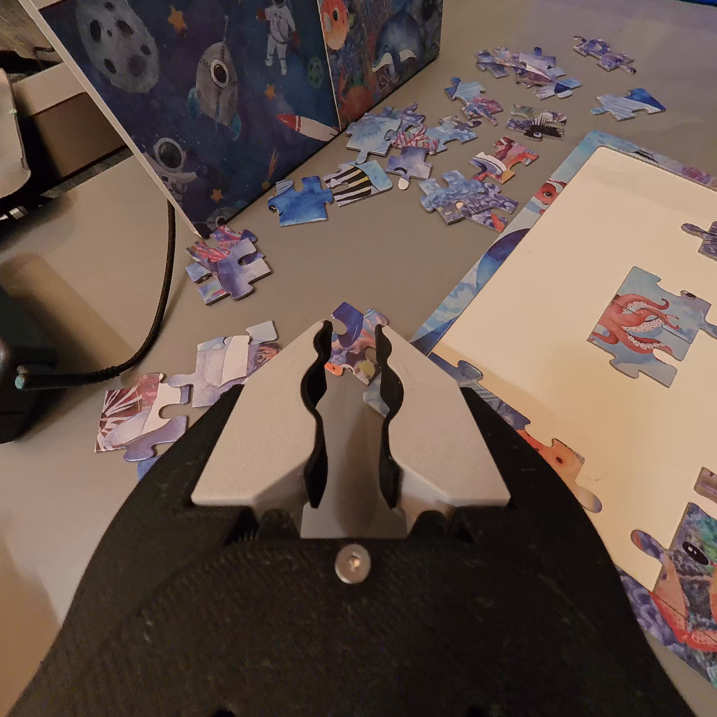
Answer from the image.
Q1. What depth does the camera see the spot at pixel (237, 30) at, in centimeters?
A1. 16.7

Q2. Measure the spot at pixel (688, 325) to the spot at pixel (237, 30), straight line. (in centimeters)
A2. 31.2

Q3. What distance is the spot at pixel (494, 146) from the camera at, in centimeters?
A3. 24.7

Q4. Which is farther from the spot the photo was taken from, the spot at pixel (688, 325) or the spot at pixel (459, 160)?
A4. spot at pixel (459, 160)

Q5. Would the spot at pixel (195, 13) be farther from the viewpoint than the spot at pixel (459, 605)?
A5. yes

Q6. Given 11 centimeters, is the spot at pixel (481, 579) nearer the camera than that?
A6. yes

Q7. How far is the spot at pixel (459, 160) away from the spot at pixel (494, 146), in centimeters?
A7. 3.3

